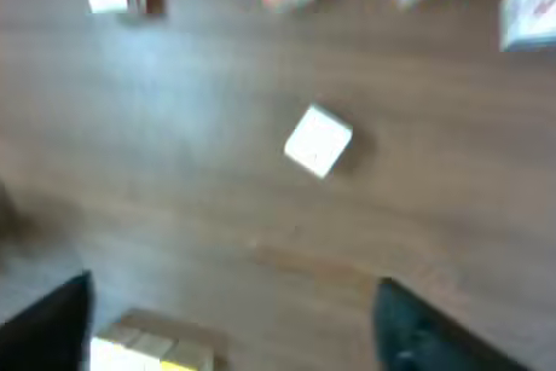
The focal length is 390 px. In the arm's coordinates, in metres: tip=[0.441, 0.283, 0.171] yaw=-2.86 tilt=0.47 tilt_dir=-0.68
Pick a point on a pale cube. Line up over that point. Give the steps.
Pale cube: at (317, 138)
Where the gripper would land: (308, 192)
Offset right in the image ~ 0.007 m
Offset up in the image ~ 0.036 m
Image right, in the arm's axes = (cos(yaw), sin(yaw)) = (cos(-2.86), sin(-2.86)) = (-0.961, -0.278)
Image up, in the arm's axes = (-sin(yaw), cos(yaw)) = (0.278, -0.961)
Move = offset right * image right + offset up * image up = 0.007 * (-0.961, -0.278) + 0.036 * (0.278, -0.961) = (0.003, -0.037) m
Goal = tip + move = (0.441, 0.283) + (0.003, -0.037) = (0.444, 0.246) m
Length of the move = sqrt(0.003**2 + (-0.037)**2) = 0.037 m
Lined up before the move (within 0.02 m)? 0.037 >= 0.02, so no
